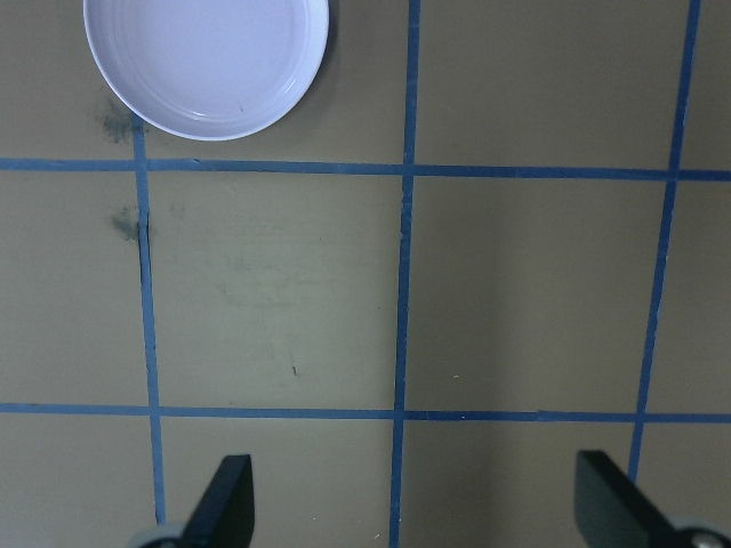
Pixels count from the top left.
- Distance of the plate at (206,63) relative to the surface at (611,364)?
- approximately 18.5 inches
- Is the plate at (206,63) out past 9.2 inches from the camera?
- yes
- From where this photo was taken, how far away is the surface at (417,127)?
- approximately 18.6 inches
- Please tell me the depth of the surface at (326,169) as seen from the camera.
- approximately 18.8 inches
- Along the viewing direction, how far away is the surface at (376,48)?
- approximately 18.1 inches
